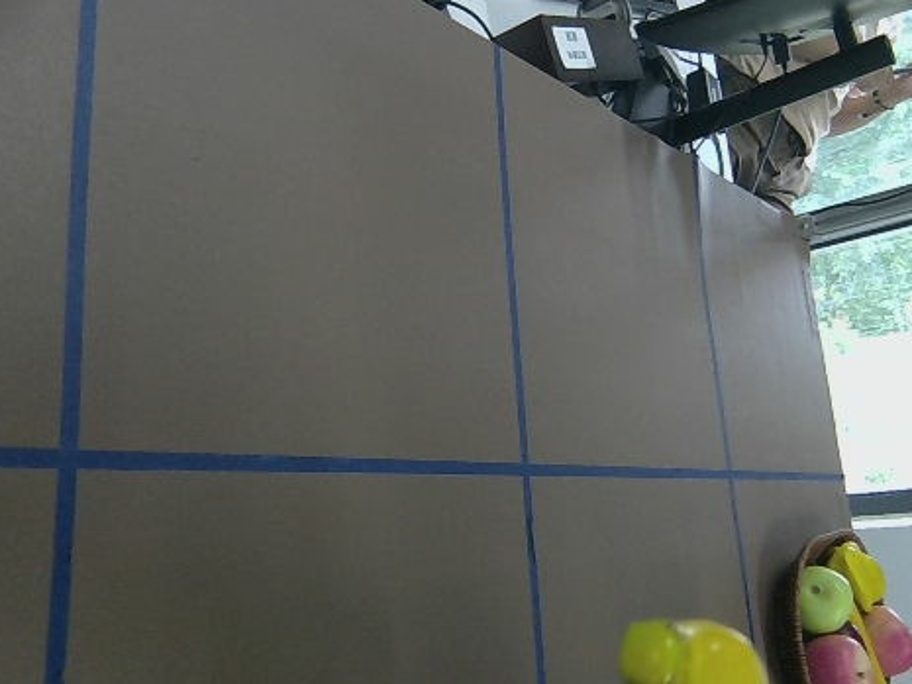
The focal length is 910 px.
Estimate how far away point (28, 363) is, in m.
0.457
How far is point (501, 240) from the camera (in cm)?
79.8
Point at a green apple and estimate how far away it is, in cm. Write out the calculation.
Location: (824, 598)
Opposite edges: (826, 567), (826, 632)
Apparent size = 632 − 567 = 65 px
True size ≈ 7.4 cm
Depth = focal length × true size ÷ apparent size = 910 × 7.4 ÷ 65 = 103.6 cm
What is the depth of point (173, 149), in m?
0.551
